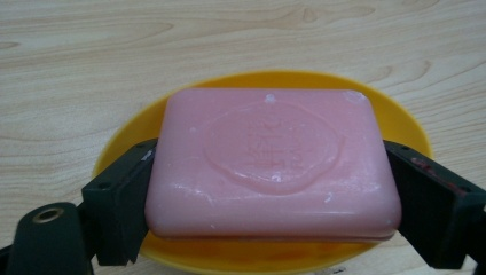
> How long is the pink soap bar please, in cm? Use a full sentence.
A ruler laid along the pink soap bar would read about 7.3 cm.
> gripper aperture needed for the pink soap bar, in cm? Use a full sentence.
The breadth of the pink soap bar is about 4.9 cm.
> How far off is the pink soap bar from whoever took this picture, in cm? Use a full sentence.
Measured from the camera, the pink soap bar is 7.3 cm away.
